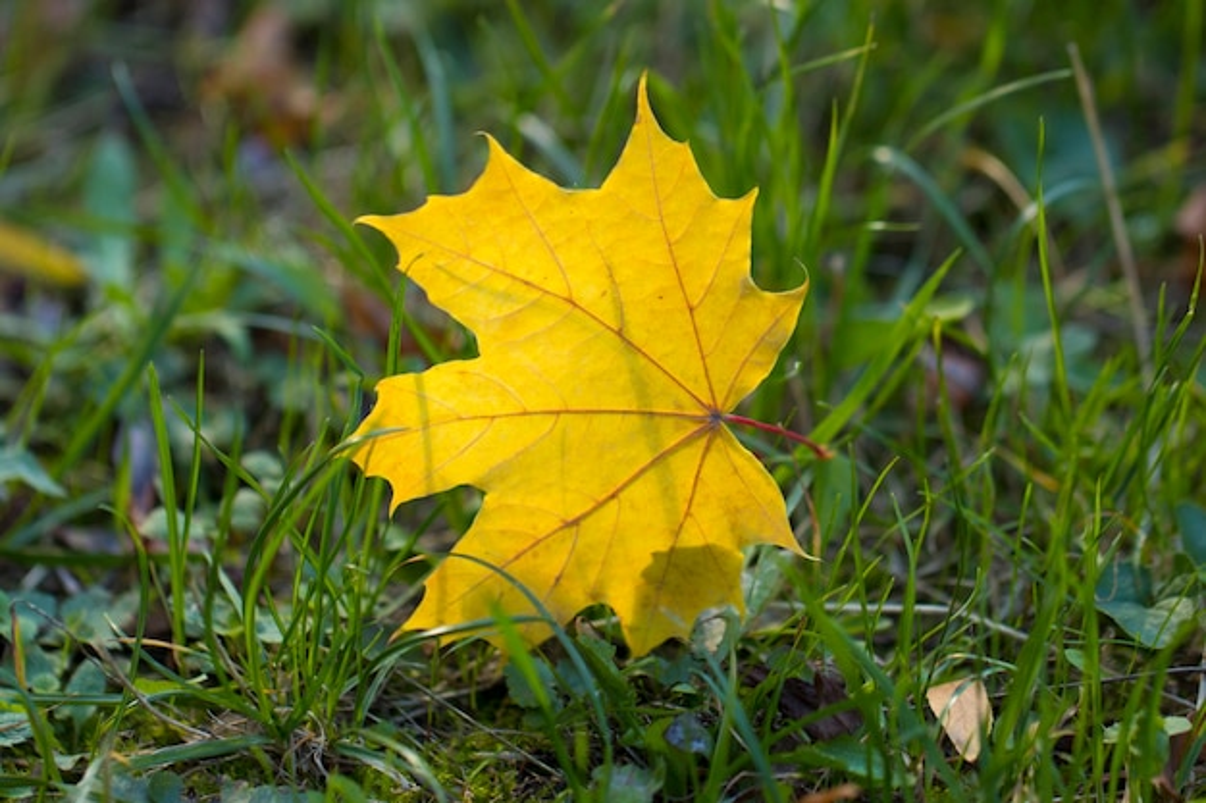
If you stretched a string from the yellow maple leaf at pixel column 590, row 391 straight to the leaf stem at pixel column 781, row 434, how long would it be, in cm? -> Looks like 4.6 cm.
Depth estimate for the leaf stem, please. Answer in cm. -> Around 41.3 cm.
If you measured straight from pixel column 54, row 676 to the small yellow leaf fragment at pixel column 962, row 713 with a ruler, what would you get, in cm? -> About 19.9 cm, straight-line.
Taking depth into account, what's the distance between pixel column 634, row 220 and pixel column 1068, row 465, in cm? -> I get 12.4 cm.
please estimate depth for the small yellow leaf fragment at pixel column 962, row 713
Answer in cm. -> I'd estimate 39.0 cm.
Give the depth of the yellow maple leaf at pixel column 590, row 391 relative to the camera. Answer in cm. -> About 39.6 cm from the camera.
Estimate the distance between the camera and pixel column 54, row 676. Answer in cm. -> Its depth is about 41.6 cm.
Give me the depth of pixel column 607, row 486. Answer in cm. -> Pixel column 607, row 486 sits about 39.3 cm away.
